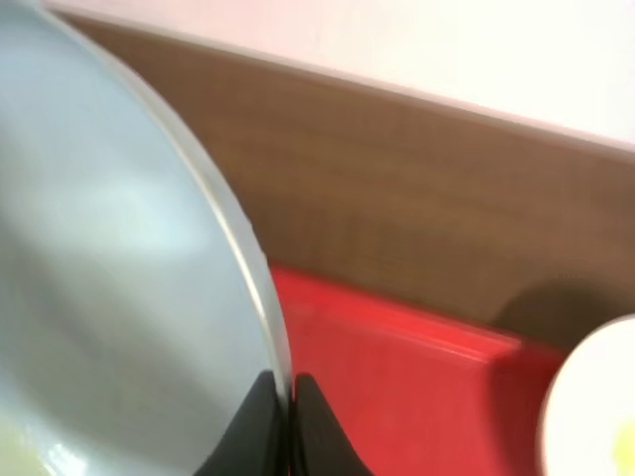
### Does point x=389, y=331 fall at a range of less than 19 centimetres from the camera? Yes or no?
No.

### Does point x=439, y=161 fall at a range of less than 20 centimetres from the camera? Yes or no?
No.

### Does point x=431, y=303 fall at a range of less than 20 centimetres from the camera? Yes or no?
No.

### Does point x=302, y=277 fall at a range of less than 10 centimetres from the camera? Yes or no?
No.

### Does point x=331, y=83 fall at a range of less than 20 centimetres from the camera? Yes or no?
No.

